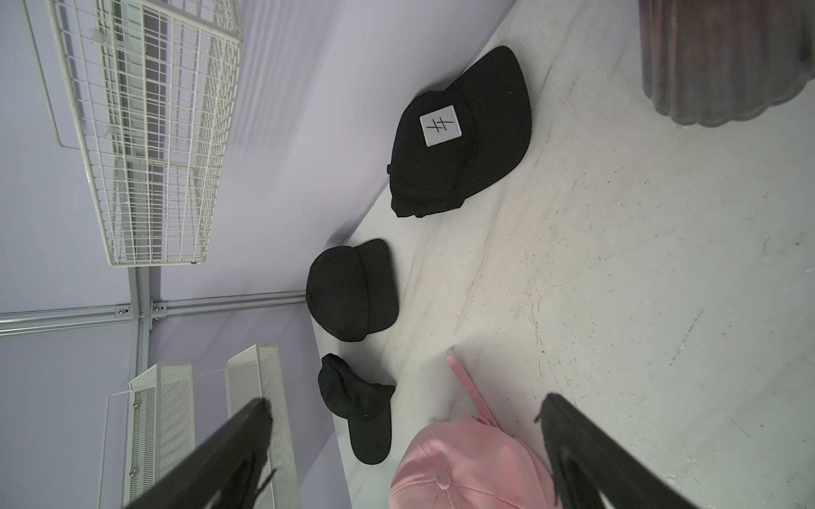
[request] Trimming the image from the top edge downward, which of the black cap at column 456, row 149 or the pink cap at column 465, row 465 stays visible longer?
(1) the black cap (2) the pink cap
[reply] (2)
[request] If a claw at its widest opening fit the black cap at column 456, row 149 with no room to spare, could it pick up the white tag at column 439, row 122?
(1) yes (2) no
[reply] (1)
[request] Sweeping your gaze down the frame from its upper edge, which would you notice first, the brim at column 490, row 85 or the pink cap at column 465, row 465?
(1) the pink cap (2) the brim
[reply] (2)
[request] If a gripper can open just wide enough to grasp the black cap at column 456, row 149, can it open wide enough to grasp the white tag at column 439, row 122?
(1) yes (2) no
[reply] (1)
